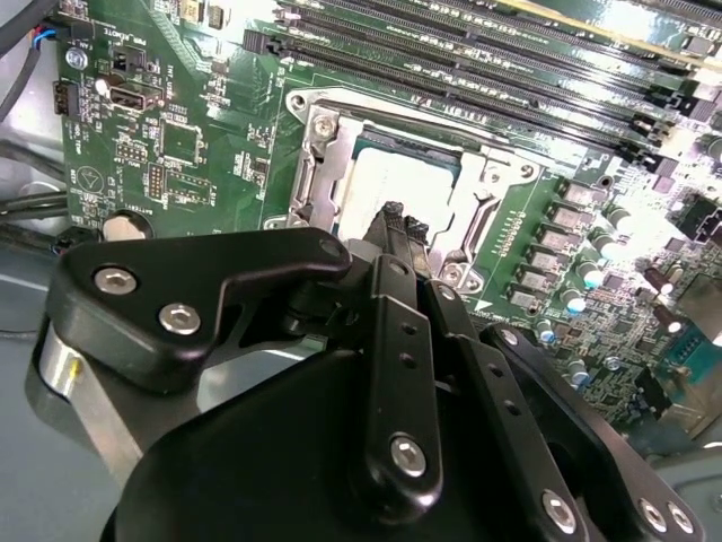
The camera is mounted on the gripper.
the spot at pixel (x=37, y=388) depth value (inches)	3.0
sensor-to-cpu cover at (x=322, y=168) distance (inches)	7.0
depth reading for the spot at pixel (x=368, y=120) (inches)	6.7
the spot at pixel (x=29, y=150) depth estimate (inches)	8.3
